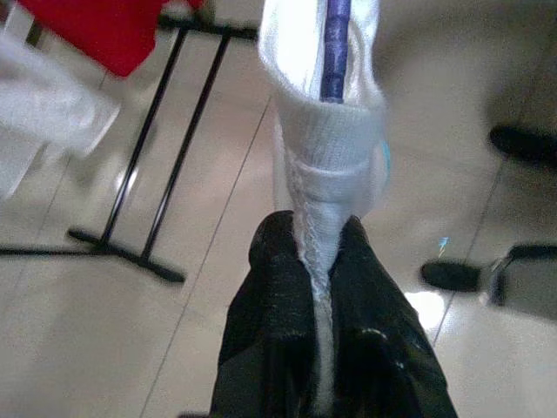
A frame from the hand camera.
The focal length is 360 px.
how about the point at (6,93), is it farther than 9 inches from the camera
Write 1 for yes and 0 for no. 1
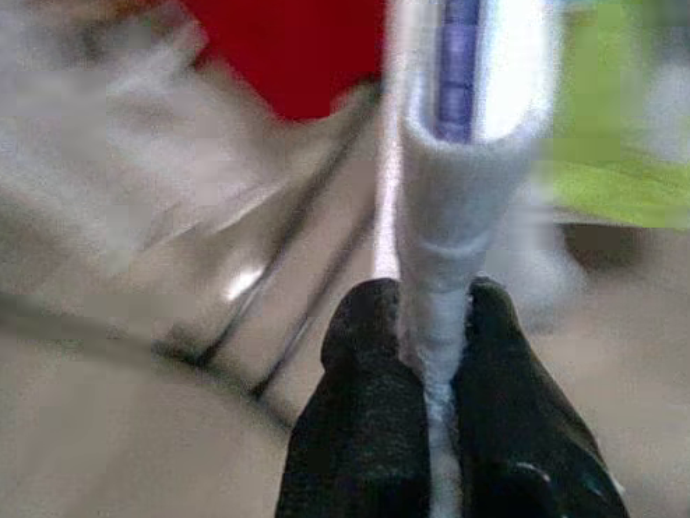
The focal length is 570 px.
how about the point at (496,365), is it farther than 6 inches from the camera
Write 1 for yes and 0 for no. 0
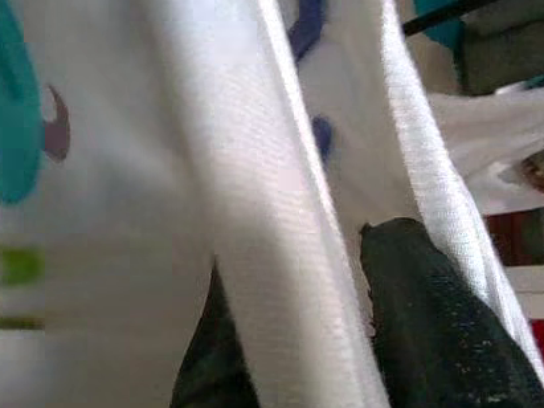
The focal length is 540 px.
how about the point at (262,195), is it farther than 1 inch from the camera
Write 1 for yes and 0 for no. 1
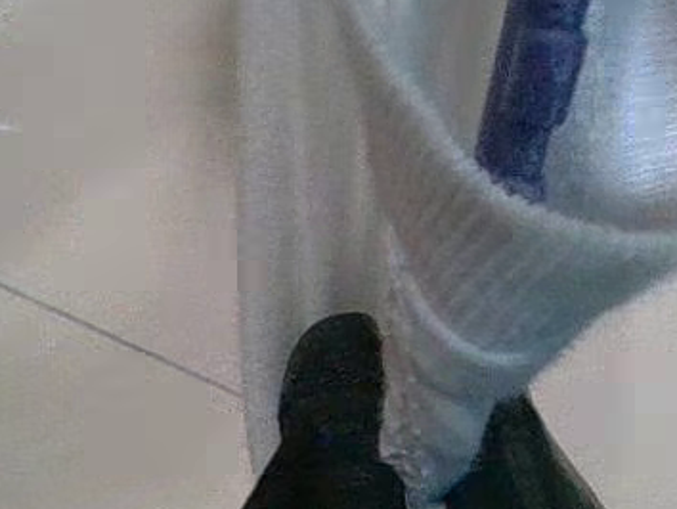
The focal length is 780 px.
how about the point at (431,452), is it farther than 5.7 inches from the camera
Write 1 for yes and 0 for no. 0
